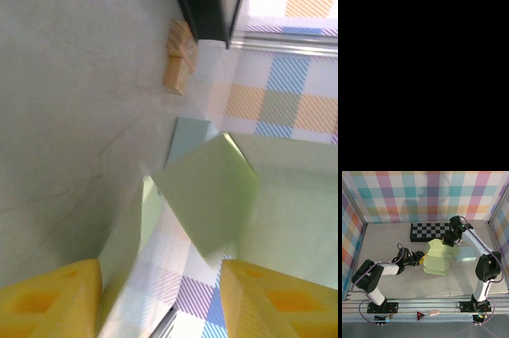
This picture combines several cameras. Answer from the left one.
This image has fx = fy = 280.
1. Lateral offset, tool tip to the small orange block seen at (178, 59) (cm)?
It comes to 2.0cm right.
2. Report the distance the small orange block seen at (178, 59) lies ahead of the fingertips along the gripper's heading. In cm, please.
Close to 22.9cm.
